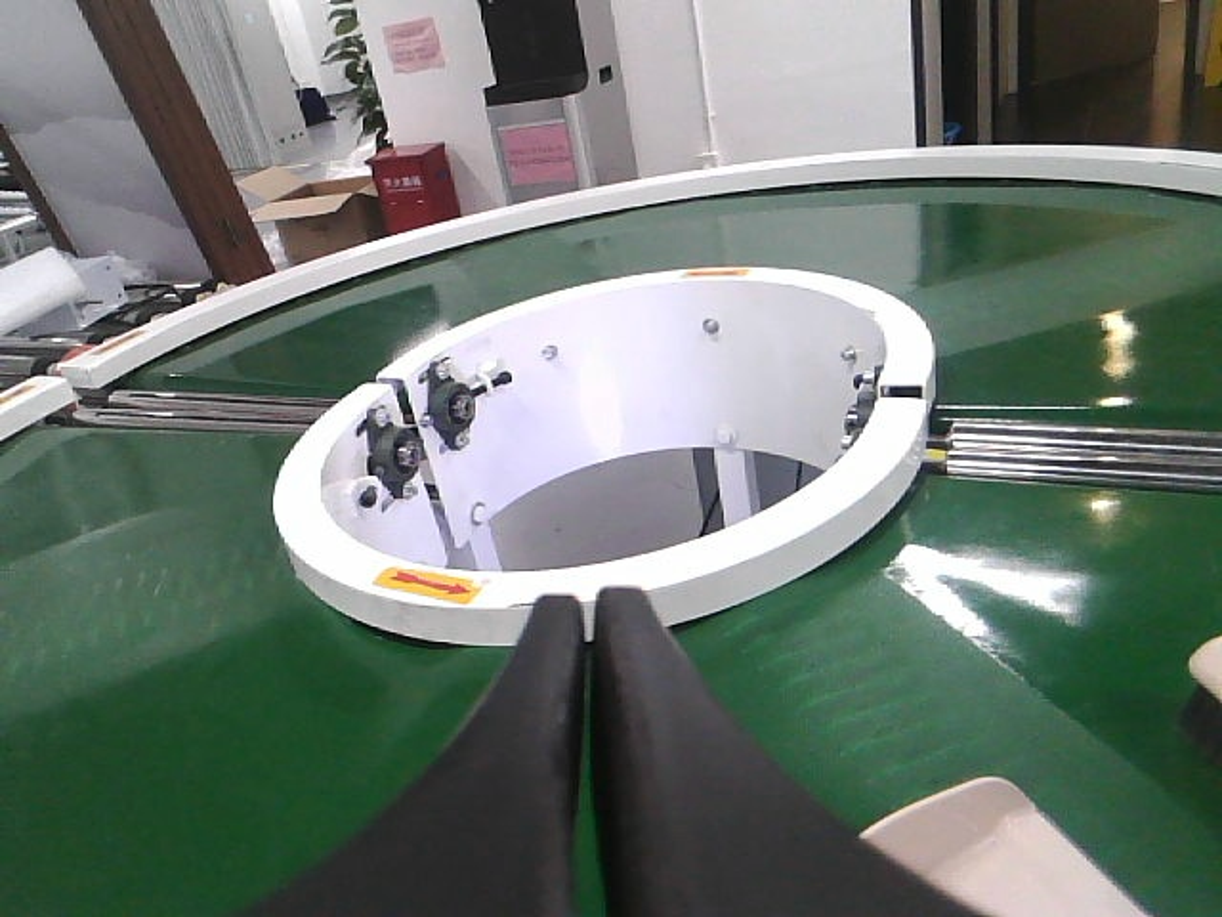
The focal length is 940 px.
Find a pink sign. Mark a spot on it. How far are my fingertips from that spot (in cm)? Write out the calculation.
Where the fingertips would meet: at (587, 654), depth ≈ 12.0 cm
Pink sign: at (537, 151), depth ≈ 344.5 cm
Forward = object depth - fingertip depth = 344.5 - 12.0 = 332.5 cm
Right of the fingertips ≈ -17.6 cm
Down from the fingertips ≈ -101.6 cm
Distance = √(forward² + right² + down²) = √(332.5² + (-17.6)² + (-101.6)²) = 348.1 cm
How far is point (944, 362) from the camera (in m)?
0.874
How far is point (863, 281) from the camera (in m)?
1.098
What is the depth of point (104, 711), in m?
0.639
